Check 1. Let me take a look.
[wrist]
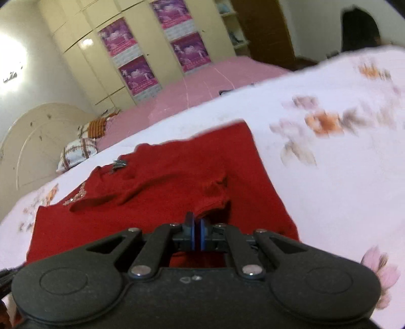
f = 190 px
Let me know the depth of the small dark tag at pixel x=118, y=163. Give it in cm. 33.6 cm
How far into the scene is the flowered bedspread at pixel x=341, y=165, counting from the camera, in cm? 16.8 cm
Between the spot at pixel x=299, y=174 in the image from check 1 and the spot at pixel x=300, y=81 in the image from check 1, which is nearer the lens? The spot at pixel x=299, y=174 in the image from check 1
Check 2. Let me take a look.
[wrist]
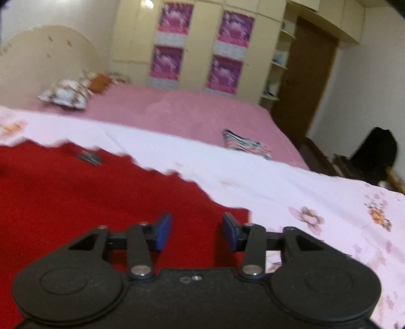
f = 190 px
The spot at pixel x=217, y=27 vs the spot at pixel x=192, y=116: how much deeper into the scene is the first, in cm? 66.1 cm
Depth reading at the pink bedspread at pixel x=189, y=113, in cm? 115.1 cm
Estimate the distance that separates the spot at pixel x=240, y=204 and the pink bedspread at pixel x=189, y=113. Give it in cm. 99.5 cm
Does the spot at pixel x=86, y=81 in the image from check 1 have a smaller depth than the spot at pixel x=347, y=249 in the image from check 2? No
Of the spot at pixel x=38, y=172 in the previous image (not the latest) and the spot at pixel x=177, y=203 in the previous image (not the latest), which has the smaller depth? The spot at pixel x=177, y=203 in the previous image (not the latest)
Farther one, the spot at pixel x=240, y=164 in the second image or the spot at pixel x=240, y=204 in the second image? The spot at pixel x=240, y=164 in the second image
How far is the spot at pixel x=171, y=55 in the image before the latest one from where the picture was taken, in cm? 207.7 cm
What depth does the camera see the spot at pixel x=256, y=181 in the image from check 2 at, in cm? 30.8 cm
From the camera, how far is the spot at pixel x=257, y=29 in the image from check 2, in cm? 175.7 cm
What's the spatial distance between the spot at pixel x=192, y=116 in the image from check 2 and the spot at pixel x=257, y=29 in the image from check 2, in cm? 173.6 cm
